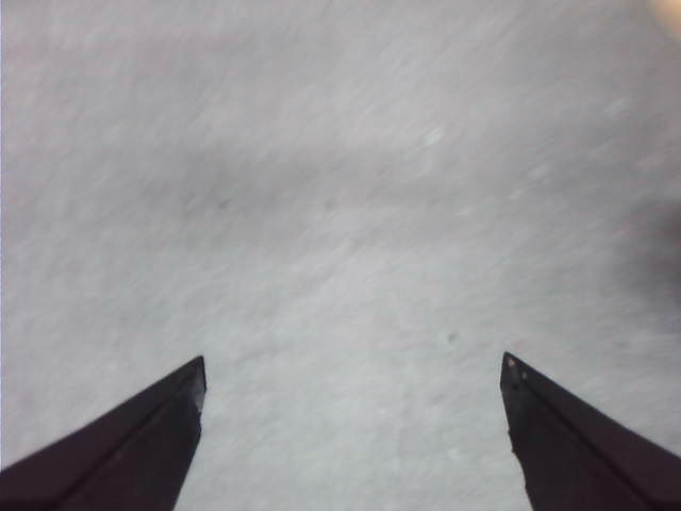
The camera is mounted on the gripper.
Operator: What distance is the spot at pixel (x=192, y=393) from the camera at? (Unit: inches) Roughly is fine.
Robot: 4
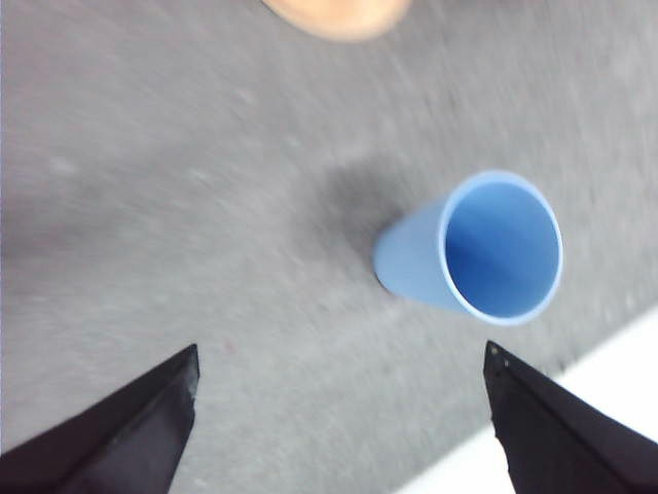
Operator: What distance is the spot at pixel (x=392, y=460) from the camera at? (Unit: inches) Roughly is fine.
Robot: 13
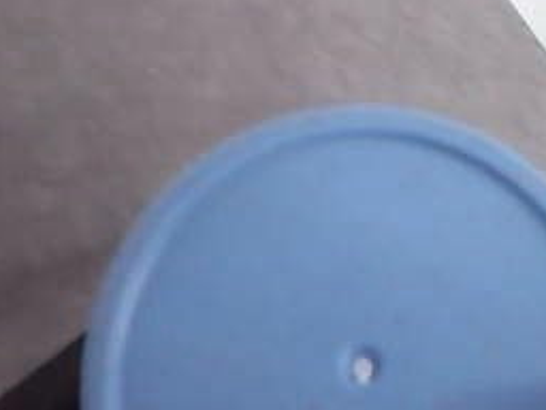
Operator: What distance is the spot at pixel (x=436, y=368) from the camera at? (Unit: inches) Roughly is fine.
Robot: 4
